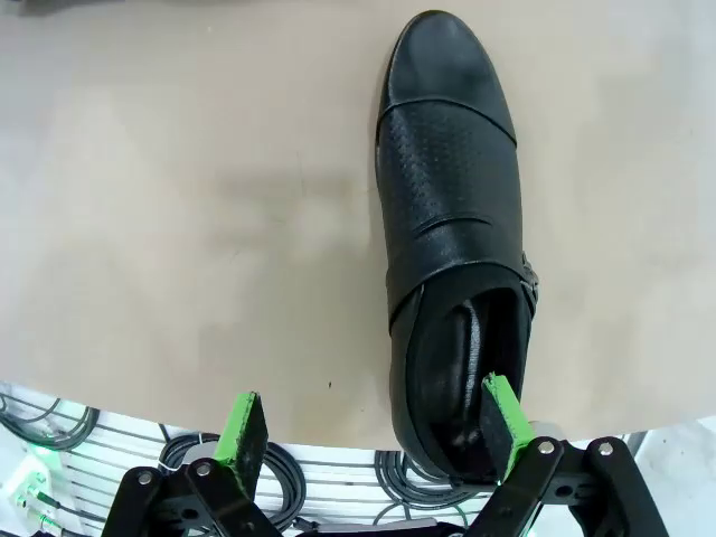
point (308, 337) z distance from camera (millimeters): 257
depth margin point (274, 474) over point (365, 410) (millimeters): 160
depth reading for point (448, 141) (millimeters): 193
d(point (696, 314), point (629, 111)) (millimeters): 207
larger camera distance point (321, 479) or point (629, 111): point (321, 479)
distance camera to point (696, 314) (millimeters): 290
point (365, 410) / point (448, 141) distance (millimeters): 183
